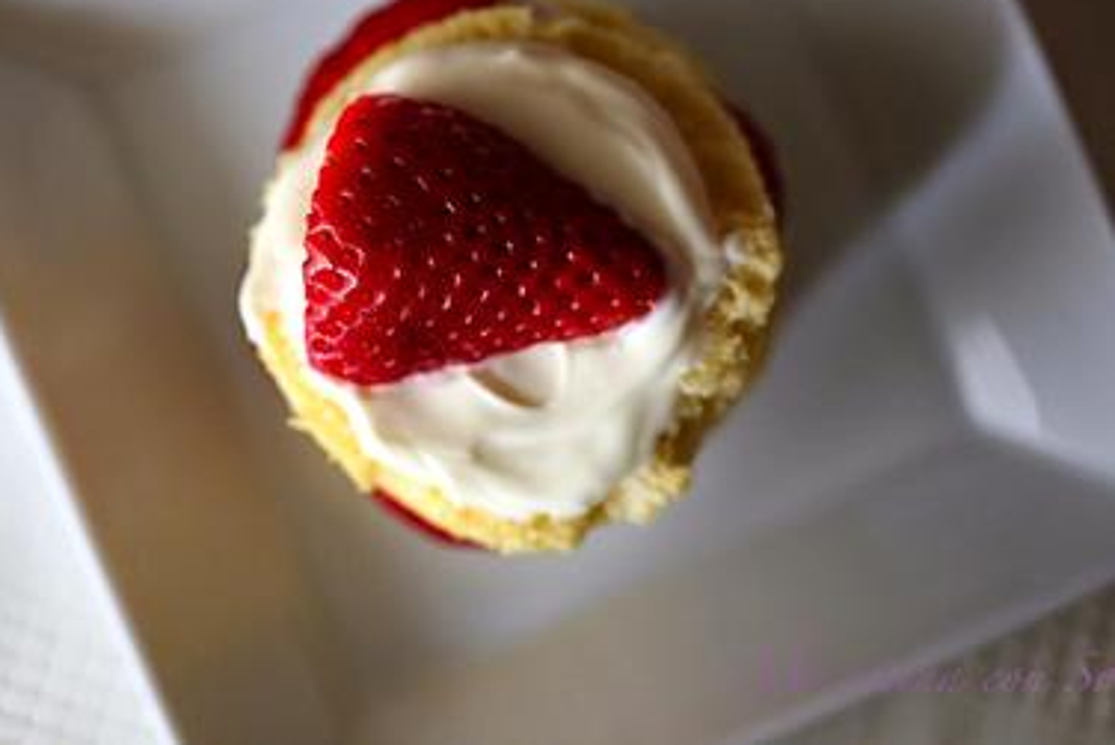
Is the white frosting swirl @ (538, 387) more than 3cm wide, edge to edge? yes
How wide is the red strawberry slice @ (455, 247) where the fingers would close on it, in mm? approx. 26mm
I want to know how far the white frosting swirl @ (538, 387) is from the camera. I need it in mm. approx. 256mm
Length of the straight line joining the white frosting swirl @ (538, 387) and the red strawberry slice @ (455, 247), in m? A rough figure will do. approx. 0.02m
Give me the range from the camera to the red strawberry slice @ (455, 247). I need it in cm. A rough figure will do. approx. 24cm
